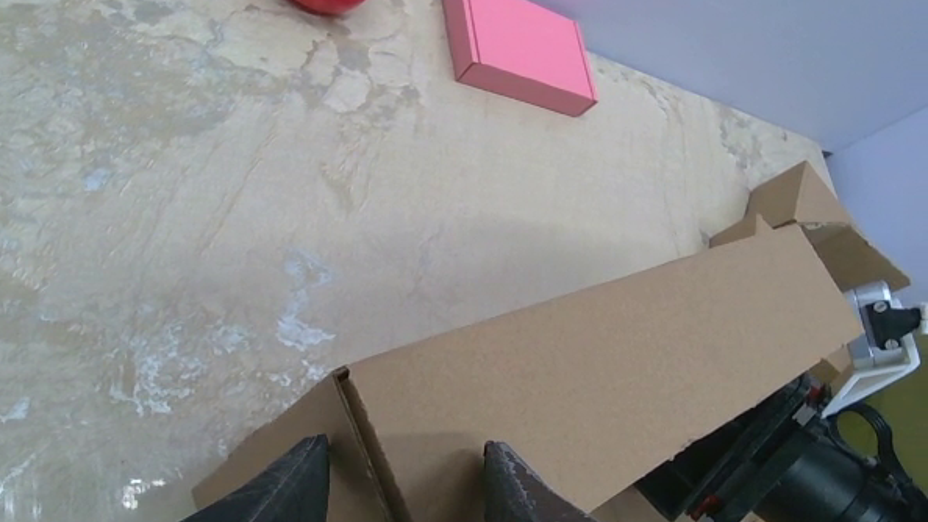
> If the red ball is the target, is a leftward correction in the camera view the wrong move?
no
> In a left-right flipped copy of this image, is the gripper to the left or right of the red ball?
left
